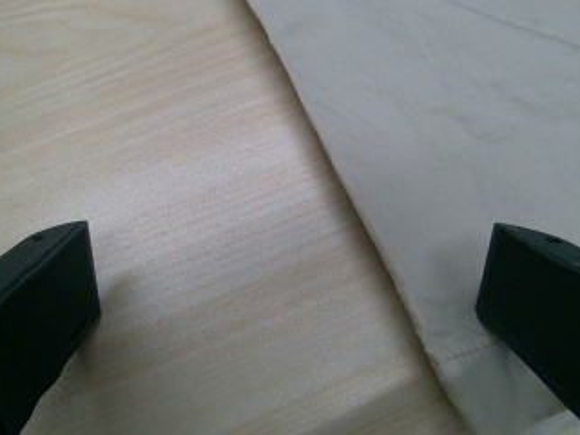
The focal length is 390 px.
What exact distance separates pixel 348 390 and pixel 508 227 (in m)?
0.05

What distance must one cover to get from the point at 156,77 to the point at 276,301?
8.5cm

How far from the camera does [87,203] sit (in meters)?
0.11

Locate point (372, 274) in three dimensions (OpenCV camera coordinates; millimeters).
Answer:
(21, 15, 105)

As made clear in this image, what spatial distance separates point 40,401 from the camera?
0.09 m

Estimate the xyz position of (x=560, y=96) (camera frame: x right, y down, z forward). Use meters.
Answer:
(0.086, -0.039, 0.134)

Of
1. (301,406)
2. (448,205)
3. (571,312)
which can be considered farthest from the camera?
(448,205)

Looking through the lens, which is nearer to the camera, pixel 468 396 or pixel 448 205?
pixel 468 396

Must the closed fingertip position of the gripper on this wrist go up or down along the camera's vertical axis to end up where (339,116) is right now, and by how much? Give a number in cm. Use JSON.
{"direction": "up", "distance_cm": 3.9}

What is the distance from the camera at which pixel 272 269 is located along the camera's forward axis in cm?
10.4

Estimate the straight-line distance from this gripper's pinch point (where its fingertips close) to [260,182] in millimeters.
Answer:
19

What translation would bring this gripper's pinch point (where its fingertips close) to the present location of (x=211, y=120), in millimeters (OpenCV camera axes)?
(-23, -38, 9)

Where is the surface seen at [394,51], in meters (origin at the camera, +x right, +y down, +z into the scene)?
(0.036, -0.058, 0.140)

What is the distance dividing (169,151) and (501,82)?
111 mm

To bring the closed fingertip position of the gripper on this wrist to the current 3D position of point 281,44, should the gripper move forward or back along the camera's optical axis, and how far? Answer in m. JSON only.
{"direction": "forward", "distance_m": 0.024}

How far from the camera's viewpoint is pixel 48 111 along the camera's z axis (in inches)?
4.70

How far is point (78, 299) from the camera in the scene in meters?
0.07

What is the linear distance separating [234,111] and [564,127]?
10.2cm

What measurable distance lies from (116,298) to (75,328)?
0.075 feet

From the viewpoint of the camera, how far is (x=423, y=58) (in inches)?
5.49

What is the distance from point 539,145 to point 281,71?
0.272ft

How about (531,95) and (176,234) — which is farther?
(531,95)

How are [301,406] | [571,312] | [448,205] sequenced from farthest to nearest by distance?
[448,205], [301,406], [571,312]

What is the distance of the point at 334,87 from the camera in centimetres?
13.1

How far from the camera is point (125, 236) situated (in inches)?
4.10

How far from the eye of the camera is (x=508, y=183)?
12.0 cm

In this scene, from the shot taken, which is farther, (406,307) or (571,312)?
(406,307)
